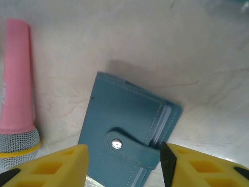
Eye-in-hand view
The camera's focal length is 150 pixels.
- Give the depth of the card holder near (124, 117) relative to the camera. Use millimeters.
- Approximately 131 mm
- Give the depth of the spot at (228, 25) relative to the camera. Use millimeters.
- Approximately 110 mm
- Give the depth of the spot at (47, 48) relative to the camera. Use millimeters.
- Approximately 182 mm
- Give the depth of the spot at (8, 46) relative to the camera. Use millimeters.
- Approximately 173 mm
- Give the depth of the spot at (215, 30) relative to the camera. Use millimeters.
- Approximately 114 mm
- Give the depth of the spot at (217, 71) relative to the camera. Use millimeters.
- Approximately 117 mm
